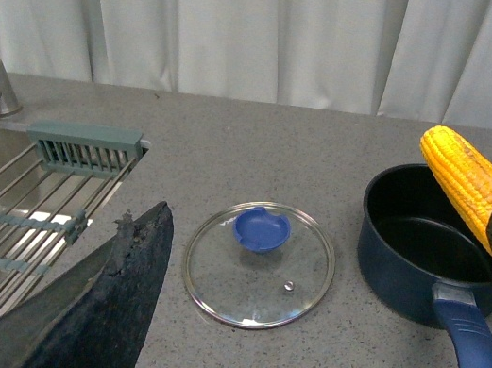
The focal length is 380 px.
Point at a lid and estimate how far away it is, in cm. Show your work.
Pixel: (260, 265)
Endpoints: (182, 266), (334, 266)
Apparent span = 334 − 182 = 152 px
Physical span ≈ 16.5 cm
Distance = focal length × physical span / apparent span = 380 × 16.5 / 152 = 41.2 cm
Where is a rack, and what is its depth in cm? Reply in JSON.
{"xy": [47, 189], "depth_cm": 59.9}
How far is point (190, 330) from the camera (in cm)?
34.9
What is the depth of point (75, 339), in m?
0.062
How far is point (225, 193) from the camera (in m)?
0.514
